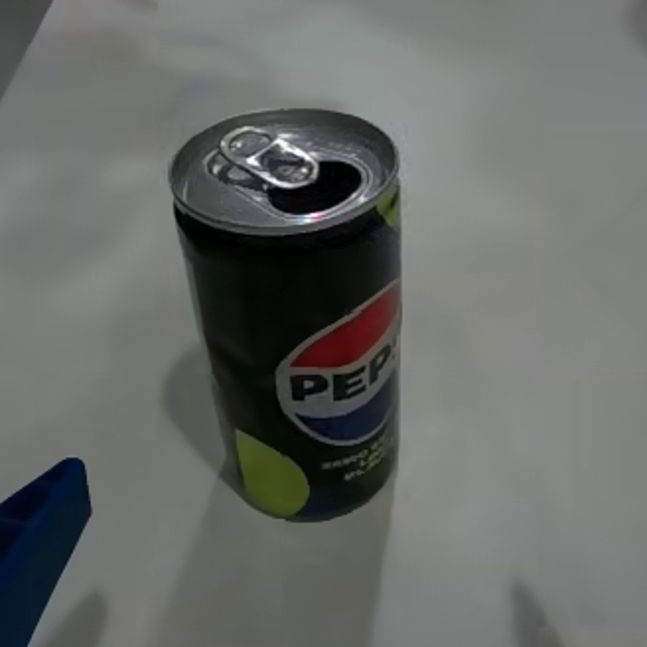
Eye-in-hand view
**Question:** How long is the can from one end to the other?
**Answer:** About 110 millimeters.

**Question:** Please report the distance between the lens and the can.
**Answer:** About 166 millimeters.

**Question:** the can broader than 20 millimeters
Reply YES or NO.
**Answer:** YES.

